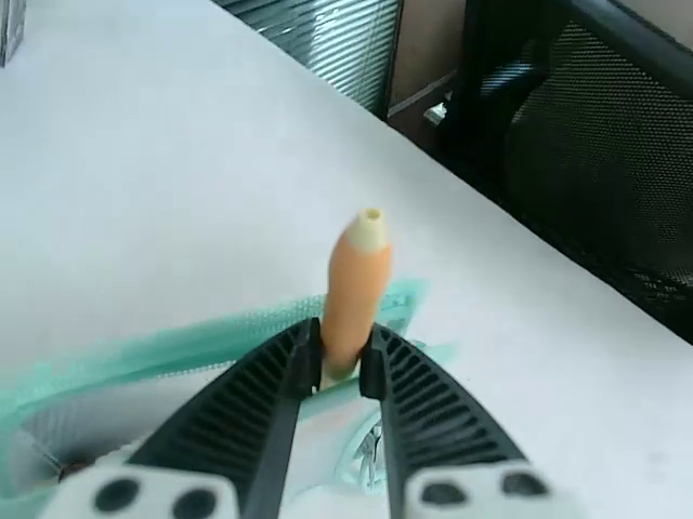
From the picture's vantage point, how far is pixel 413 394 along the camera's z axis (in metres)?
0.107

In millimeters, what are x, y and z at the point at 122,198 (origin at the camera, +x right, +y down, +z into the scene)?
(-181, -48, 378)

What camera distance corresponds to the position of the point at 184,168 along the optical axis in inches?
16.01

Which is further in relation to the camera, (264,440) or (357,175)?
(357,175)

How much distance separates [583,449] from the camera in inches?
13.79

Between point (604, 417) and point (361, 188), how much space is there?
0.876 feet

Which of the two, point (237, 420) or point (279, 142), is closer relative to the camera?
point (237, 420)

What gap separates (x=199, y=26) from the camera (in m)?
0.515

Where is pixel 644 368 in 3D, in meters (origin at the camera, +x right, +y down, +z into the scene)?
(0.234, 0.088, 0.399)

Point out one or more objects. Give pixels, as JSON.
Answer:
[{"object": "pouch", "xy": [162, 345]}]

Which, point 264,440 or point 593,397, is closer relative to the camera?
point 264,440

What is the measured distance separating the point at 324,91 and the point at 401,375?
436 mm

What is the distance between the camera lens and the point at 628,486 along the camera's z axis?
342 millimetres

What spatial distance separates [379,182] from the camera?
0.448 metres

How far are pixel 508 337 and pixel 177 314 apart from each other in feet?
0.819

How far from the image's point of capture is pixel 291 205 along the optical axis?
1.346 ft

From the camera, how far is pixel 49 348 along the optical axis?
1.006 feet

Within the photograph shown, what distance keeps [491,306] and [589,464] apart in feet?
0.429
